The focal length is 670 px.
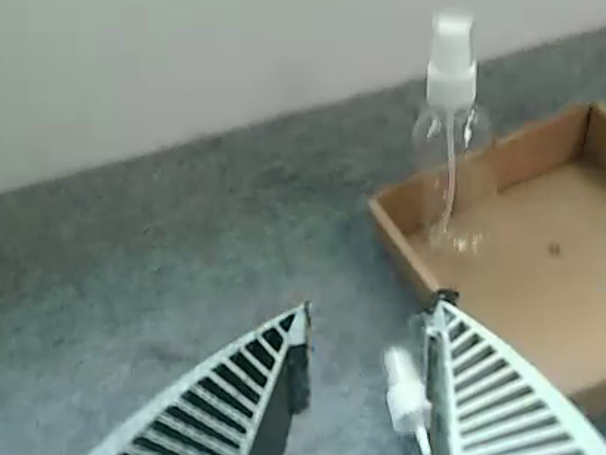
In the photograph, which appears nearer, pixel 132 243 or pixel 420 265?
pixel 420 265

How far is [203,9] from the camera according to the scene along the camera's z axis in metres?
0.439

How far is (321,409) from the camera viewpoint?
0.336 metres

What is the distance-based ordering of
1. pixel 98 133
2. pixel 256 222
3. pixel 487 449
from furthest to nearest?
1. pixel 98 133
2. pixel 256 222
3. pixel 487 449

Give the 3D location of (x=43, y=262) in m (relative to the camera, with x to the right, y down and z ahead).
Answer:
(-0.172, 0.023, 0.453)

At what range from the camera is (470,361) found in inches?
4.31

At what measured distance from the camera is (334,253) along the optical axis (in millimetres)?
404

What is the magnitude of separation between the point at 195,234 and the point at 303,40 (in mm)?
155

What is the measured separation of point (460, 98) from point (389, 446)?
0.167 meters

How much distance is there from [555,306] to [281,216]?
7.02 inches

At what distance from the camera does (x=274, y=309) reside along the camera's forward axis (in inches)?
15.17

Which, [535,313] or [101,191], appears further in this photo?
[101,191]

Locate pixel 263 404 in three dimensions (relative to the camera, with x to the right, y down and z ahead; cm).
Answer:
(-0.6, 2.8, 10.5)

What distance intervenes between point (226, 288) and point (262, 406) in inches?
11.88

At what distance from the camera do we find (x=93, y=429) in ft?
1.179

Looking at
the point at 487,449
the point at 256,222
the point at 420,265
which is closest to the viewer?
the point at 487,449

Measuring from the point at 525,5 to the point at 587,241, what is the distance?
0.204 metres

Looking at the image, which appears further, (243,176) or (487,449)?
(243,176)

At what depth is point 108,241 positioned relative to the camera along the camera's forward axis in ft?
1.486

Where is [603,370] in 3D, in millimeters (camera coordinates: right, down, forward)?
(144, 68, 315)

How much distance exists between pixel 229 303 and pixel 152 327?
47 millimetres

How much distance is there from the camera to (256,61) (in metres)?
0.472

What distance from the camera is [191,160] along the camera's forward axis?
494mm
